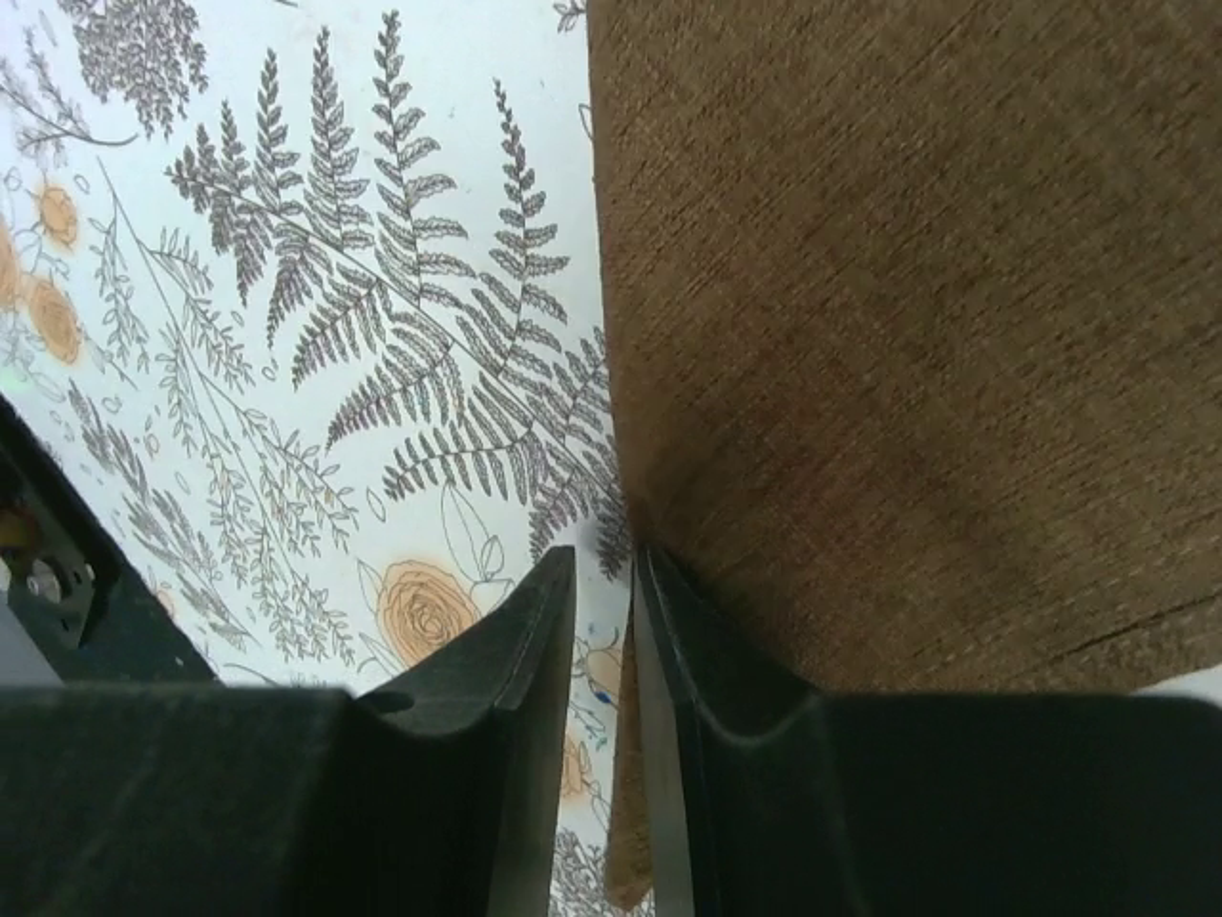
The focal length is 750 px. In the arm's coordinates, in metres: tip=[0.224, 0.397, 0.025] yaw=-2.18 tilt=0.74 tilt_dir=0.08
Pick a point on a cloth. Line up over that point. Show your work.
Cloth: at (913, 234)
Where the gripper would land: (624, 549)
Offset right in the image ≈ 0.050 m
Offset up in the image ≈ 0.063 m
Image right, in the arm's axes = (cos(yaw), sin(yaw)) = (cos(-2.18), sin(-2.18)) = (-0.572, -0.820)
Image up, in the arm's axes = (-sin(yaw), cos(yaw)) = (0.820, -0.572)
Move = offset right * image right + offset up * image up = 0.050 * (-0.572, -0.820) + 0.063 * (0.820, -0.572) = (0.023, -0.077) m
Target = tip + move = (0.224, 0.397) + (0.023, -0.077) = (0.247, 0.320) m
Length of the move = sqrt(0.023^2 + (-0.077)^2) = 0.080 m
Lined up before moving (within 0.02 m)? 0.080 >= 0.02, so no
